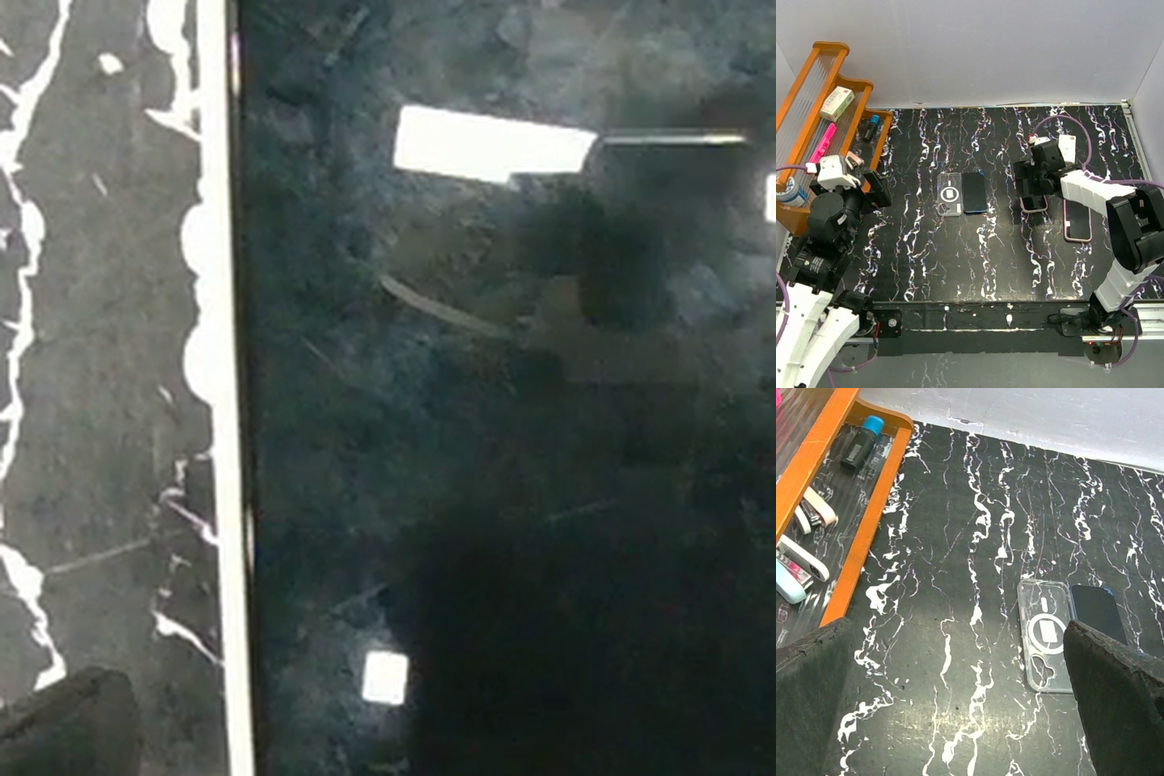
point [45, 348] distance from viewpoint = 179 mm
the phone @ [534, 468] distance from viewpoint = 158 mm
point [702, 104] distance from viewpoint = 152 mm
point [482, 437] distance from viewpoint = 159 mm
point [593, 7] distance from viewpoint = 153 mm
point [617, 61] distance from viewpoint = 153 mm
